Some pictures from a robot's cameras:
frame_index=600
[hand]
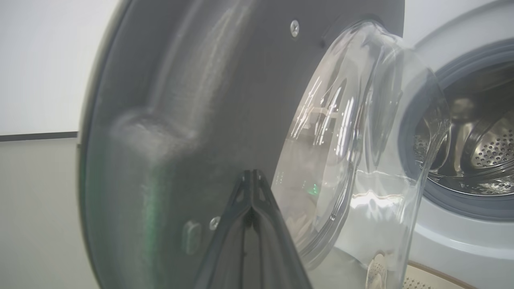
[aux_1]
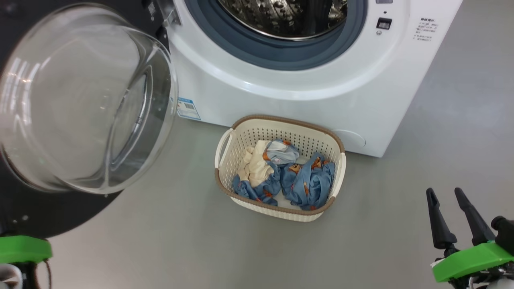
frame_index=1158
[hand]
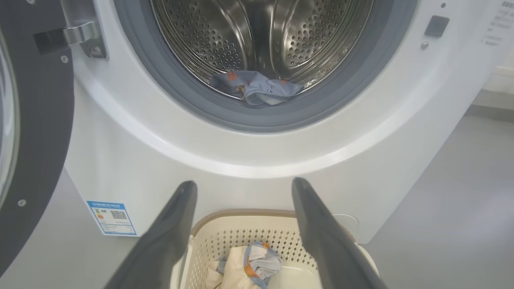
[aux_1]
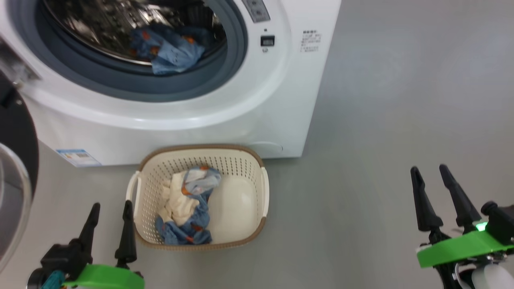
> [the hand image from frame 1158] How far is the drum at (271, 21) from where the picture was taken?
It's roughly 23.1 inches from the lens.
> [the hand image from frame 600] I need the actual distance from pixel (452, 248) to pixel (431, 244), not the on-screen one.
Around 1.6 inches.
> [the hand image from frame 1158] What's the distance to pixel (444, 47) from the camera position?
About 11.8 inches from the camera.
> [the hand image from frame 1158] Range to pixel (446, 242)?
I'd estimate 23.4 inches.
